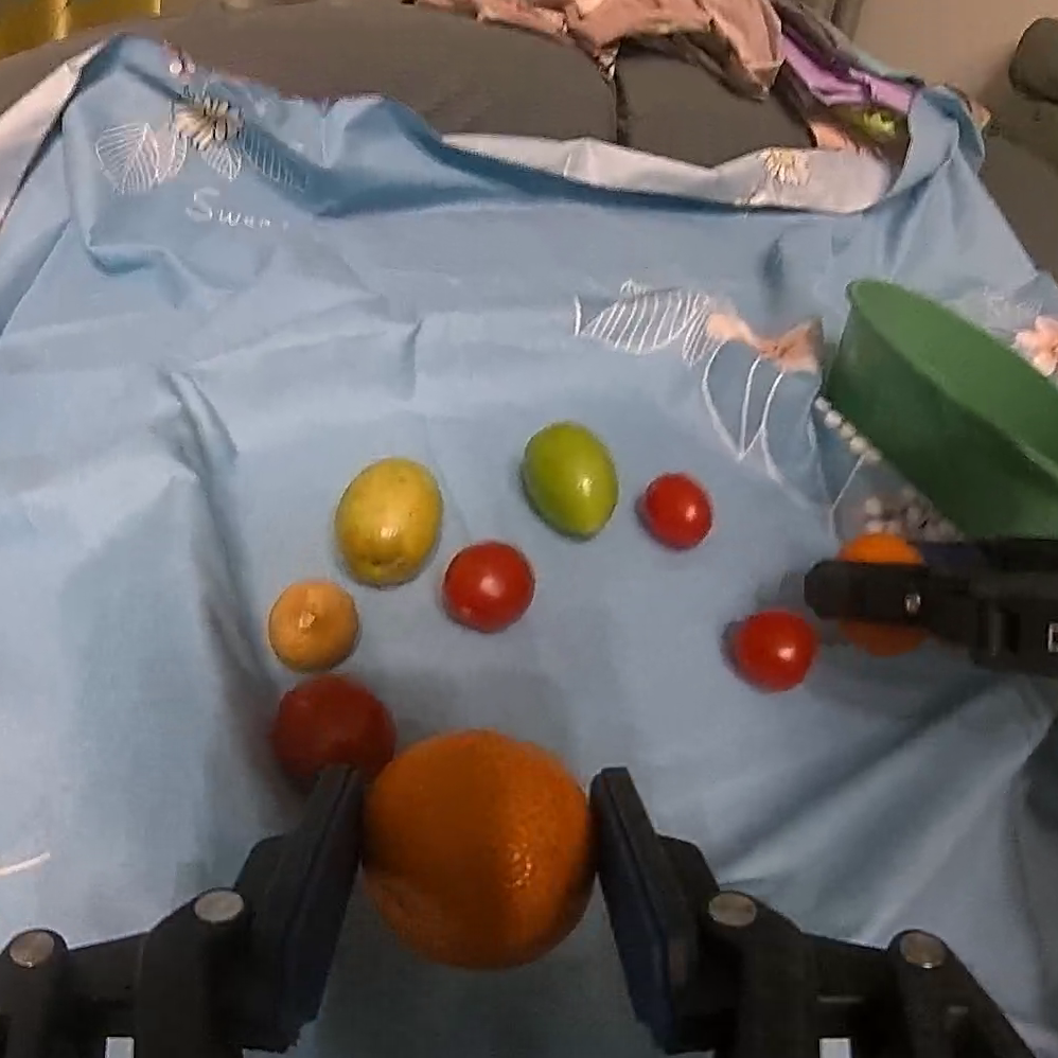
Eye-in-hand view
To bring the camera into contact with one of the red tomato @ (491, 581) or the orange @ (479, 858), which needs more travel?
the red tomato
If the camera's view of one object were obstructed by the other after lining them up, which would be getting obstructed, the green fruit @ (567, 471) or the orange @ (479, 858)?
the green fruit
